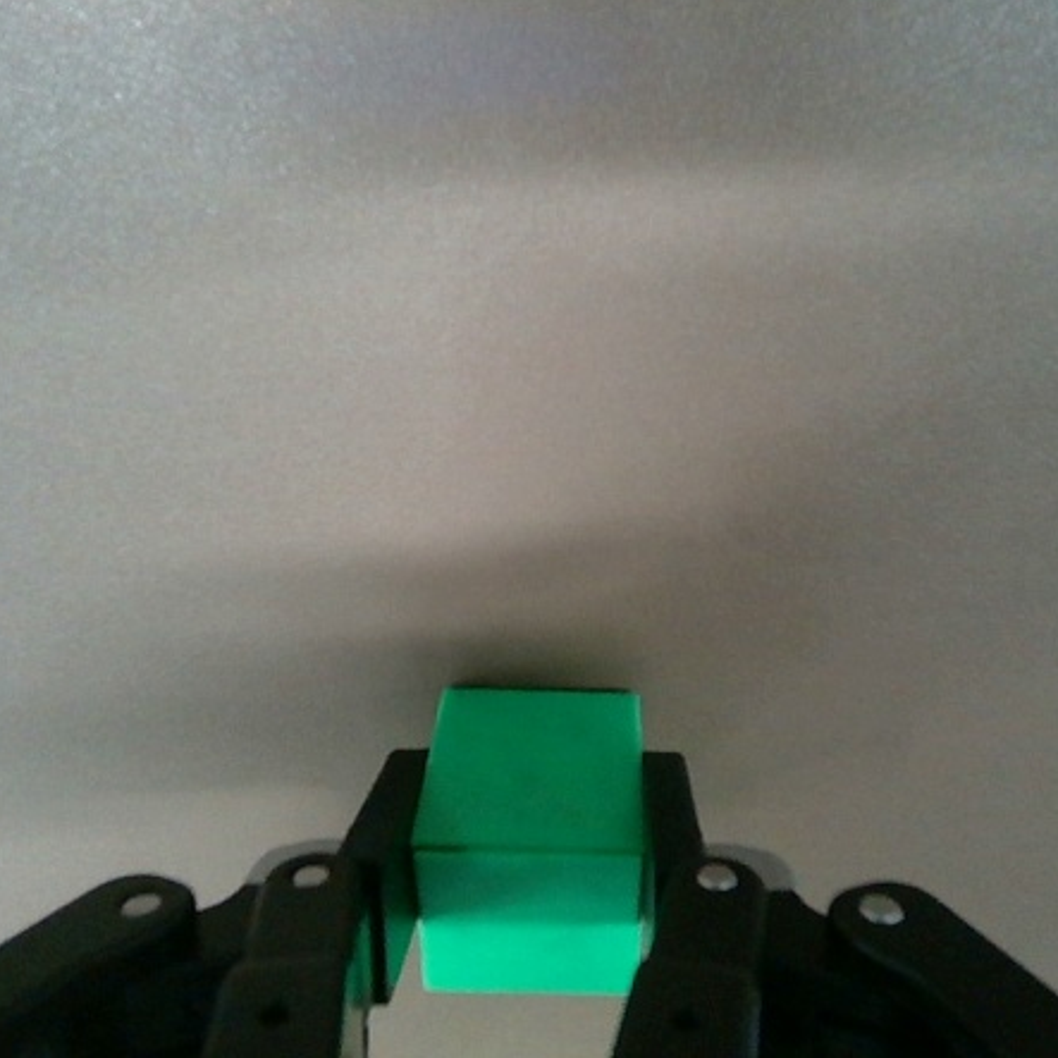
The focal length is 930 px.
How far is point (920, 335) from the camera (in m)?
0.134
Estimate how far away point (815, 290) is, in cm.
13.1
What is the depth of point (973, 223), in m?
0.127
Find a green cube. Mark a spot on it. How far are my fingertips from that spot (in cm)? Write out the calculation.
Where the fingertips would meet: pixel (534, 845), depth ≈ 16.4 cm
Green cube: pixel (529, 825), depth ≈ 13.5 cm
Forward = object depth − fingertip depth = 13.5 − 16.4 = -2.9 cm
Right of the fingertips ≈ 0.1 cm
Down from the fingertips ≈ -1.4 cm
Total distance = √(forward² + right² + down²) = √((-2.9)² + 0.1² + (-1.4)²) = 3.2 cm
